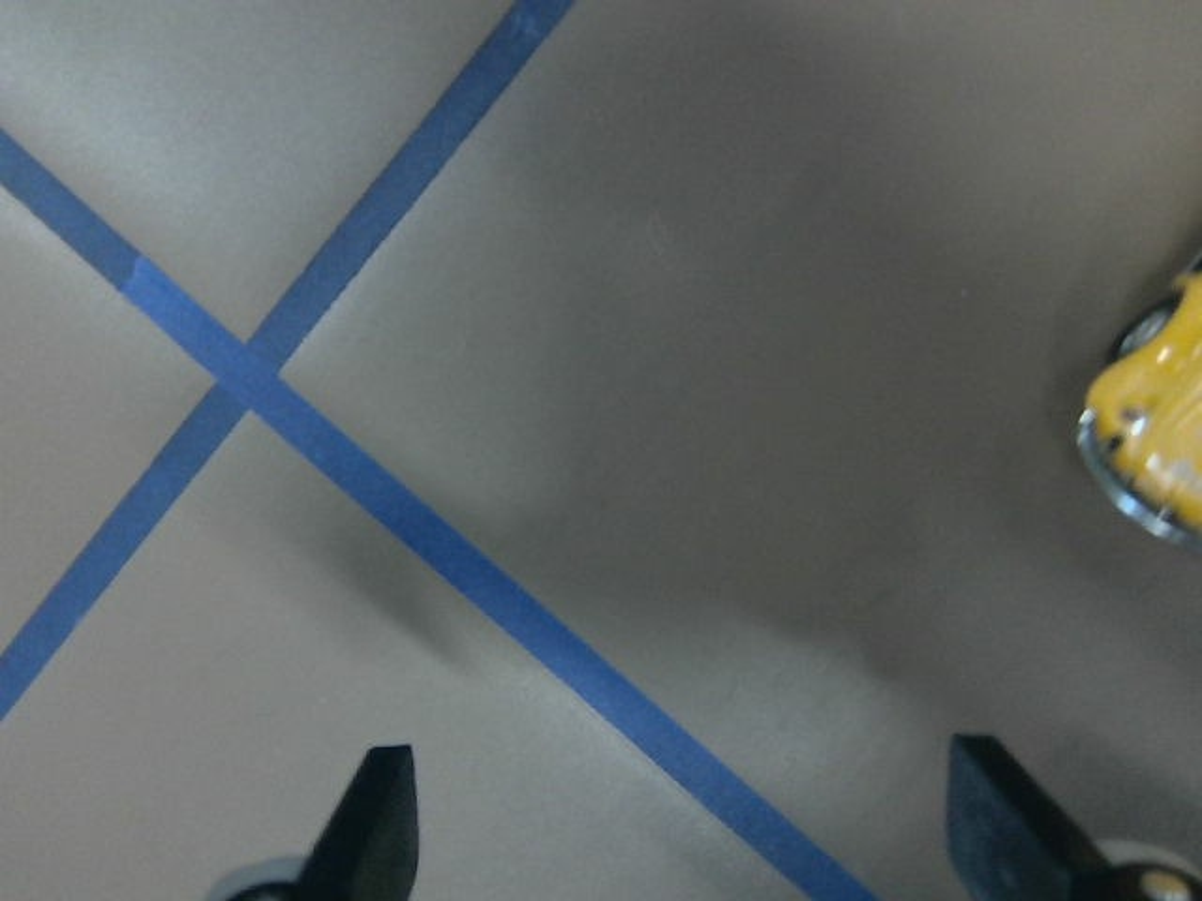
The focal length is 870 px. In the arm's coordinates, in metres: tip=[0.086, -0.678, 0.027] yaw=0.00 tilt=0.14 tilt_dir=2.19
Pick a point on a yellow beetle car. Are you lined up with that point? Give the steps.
Yellow beetle car: at (1140, 421)
Going straight down, the gripper lands at: (675, 713)
Error right in the picture ~ 0.088 m
Error up in the picture ~ 0.061 m
Picture right, in the arm's axes = (cos(yaw), sin(yaw)) = (cos(0.00), sin(0.00)) = (1.000, 0.000)
Picture up, in the arm's axes = (-sin(yaw), cos(yaw)) = (0.000, 1.000)
Move = error right * picture right + error up * picture up = 0.088 * (1.000, 0.000) + 0.061 * (0.000, 1.000) = (0.088, 0.061) m
Target = tip + move = (0.086, -0.678) + (0.088, 0.061) = (0.174, -0.617) m
Distance to move = sqrt(0.088**2 + 0.061**2) = 0.107 m
Lined up (within 0.02 m)? 0.107 >= 0.02, so no
